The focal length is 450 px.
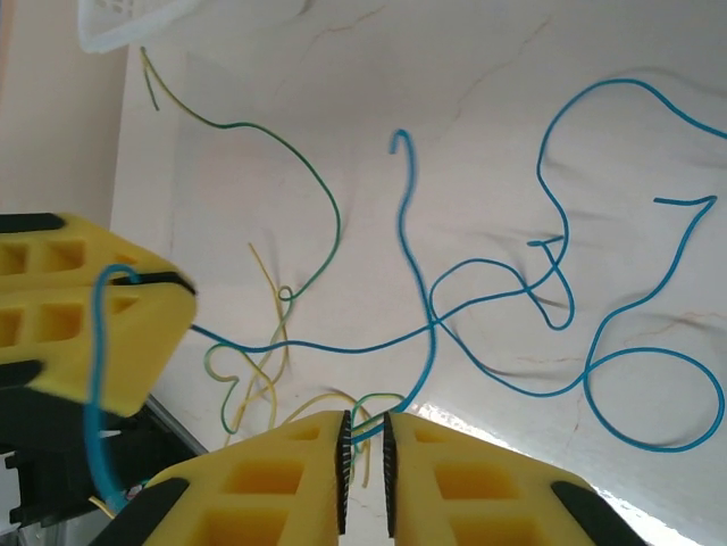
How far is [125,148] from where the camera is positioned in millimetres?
616

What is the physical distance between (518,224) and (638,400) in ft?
0.344

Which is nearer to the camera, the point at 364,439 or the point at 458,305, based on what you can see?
the point at 458,305

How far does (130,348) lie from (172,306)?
0.57 inches

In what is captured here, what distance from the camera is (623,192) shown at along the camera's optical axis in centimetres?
21.3

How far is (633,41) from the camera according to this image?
0.691 ft

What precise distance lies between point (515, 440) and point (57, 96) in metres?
0.732

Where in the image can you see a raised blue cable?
(426, 307)

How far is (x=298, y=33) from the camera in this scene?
0.373 m

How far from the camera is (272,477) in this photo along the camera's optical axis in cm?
7.3

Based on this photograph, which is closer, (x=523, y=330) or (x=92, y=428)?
(x=92, y=428)

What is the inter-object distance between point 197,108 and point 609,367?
46.1cm

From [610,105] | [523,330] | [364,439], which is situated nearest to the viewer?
[610,105]

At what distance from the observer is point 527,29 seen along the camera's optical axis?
0.801 ft

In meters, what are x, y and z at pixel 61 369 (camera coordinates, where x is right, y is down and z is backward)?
(-0.068, 0.022, -0.101)

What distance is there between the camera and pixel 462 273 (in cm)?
27.0

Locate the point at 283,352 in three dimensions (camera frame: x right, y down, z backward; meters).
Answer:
(-0.067, 0.068, -0.384)

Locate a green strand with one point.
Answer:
(375, 394)

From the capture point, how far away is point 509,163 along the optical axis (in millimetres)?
251
